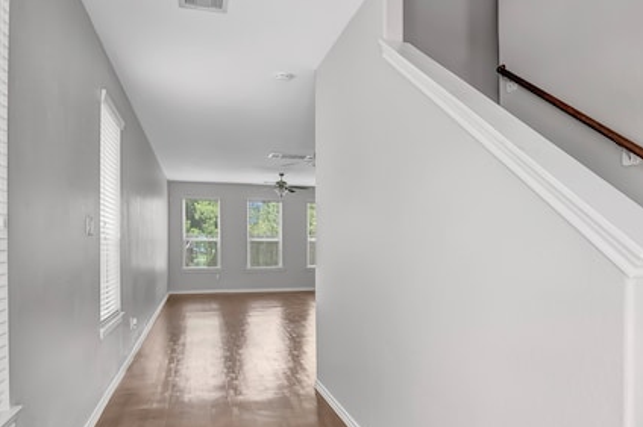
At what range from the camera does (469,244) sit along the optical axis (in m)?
1.76

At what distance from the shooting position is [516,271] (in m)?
1.51

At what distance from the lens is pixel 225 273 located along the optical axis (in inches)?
447

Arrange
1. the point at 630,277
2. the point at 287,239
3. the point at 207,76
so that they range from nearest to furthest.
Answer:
1. the point at 630,277
2. the point at 207,76
3. the point at 287,239

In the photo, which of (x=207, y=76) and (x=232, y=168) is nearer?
(x=207, y=76)

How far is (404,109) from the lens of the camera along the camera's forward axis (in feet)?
7.62

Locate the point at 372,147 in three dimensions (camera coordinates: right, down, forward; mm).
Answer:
(285, -363, 2728)

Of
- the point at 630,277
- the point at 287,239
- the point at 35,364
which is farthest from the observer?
the point at 287,239

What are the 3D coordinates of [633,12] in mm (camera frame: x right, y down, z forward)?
(1480, -950, 2313)

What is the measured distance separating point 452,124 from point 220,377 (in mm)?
3186

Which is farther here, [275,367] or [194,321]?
[194,321]

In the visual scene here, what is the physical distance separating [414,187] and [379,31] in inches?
38.7

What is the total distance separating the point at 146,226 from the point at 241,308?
111 inches

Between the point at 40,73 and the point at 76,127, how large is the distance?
1.97 feet

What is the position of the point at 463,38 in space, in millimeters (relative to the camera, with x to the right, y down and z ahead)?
(990, -1213, 3422)

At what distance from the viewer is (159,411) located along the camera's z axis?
334 centimetres

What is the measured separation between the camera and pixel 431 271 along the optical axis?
2049 mm

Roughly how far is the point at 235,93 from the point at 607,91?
3.13 m

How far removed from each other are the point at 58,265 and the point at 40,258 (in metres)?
0.25

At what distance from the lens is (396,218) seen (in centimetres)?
241

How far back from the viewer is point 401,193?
92.7 inches

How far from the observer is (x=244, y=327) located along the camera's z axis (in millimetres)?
6621

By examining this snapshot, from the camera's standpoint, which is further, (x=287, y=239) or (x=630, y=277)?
(x=287, y=239)
